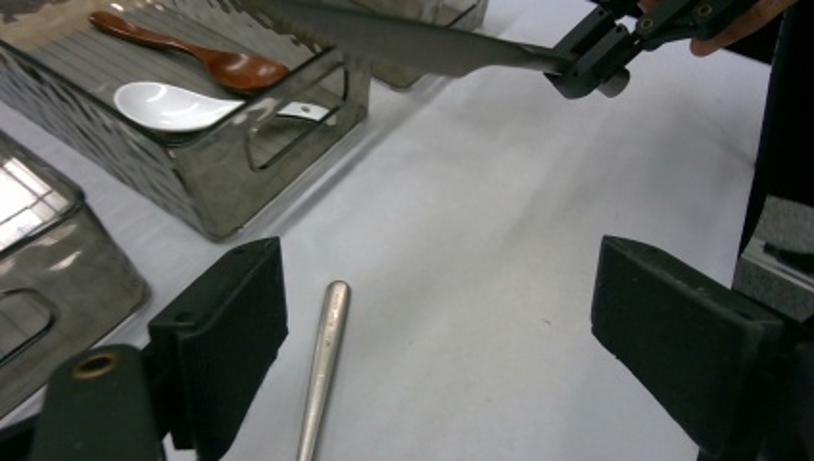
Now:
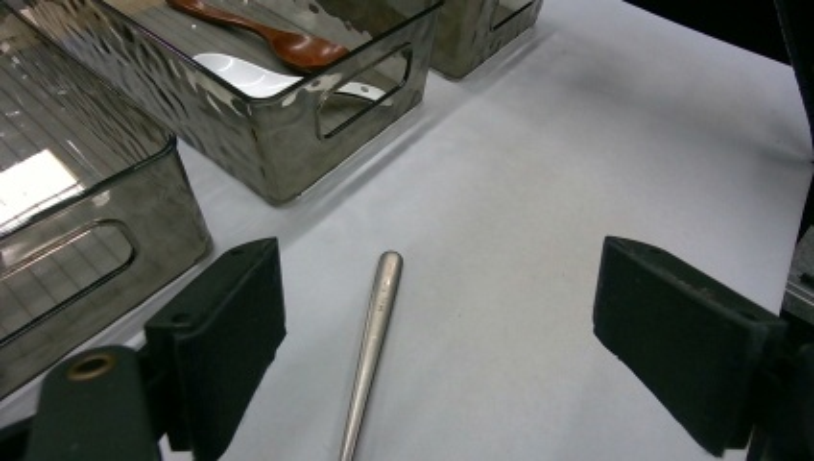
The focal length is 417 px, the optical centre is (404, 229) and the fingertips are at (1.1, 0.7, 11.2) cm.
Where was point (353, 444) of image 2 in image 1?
out of view
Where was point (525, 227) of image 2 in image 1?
[476, 243]
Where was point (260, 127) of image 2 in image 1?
[184, 169]
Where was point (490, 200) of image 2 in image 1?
[440, 217]
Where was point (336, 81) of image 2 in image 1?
[273, 106]
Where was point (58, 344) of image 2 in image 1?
out of view
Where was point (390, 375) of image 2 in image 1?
[341, 414]
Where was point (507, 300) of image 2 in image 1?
[459, 322]
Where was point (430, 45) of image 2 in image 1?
[369, 60]
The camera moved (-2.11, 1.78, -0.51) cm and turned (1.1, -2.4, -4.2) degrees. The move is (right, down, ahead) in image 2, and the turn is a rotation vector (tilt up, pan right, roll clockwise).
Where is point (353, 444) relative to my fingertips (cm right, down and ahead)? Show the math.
Match in image 1: out of view, so can't triangulate
Depth ≈ 17.7 cm
Right of the camera = (x - centre x) · depth / focal length = (353 - 404) · 17.7 / 417 = -2.2 cm
Down from the camera = (y - centre y) · depth / focal length = (444 - 229) · 17.7 / 417 = 9.1 cm
Offset = (right, down, depth) - fingertips = (-2.2, 9.1, 17.7) - (1.1, 0.7, 11.2) = (-3.3, 8.4, 6.5) cm
Between the fingers? no
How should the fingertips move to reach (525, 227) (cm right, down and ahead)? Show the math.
Match in image 1: (476, 243)
Lens distortion: small
With the camera's turn undone = (476, 243) rotated by (-1.1, 2.4, 4.2) degrees = (493, 257)
Parallax in x = 493 - 525 = -32 px
Pixels from centre = 493 - 404 = 89 px
Depth = (focal length · move right - pixels from centre · move ahead) / parallax = (417 · (-2.11) - 89 · (-0.51)) / (-32) = (-879.87 - (-45.39)) / (-32) = -834.48 / (-32) = 26.1 cm
Right of the camera = (x - centre x) · depth / focal length = (525 - 404) · 26.1 / 417 = 7.6 cm
Down from the camera = (y - centre y) · depth / focal length = (227 - 229) · 26.1 / 417 = -0.1 cm
Offset = (right, down, depth) - fingertips = (7.6, -0.1, 26.1) - (1.1, 0.7, 11.2) = (6.5, -0.8, 14.9) cm
Between the fingers? no
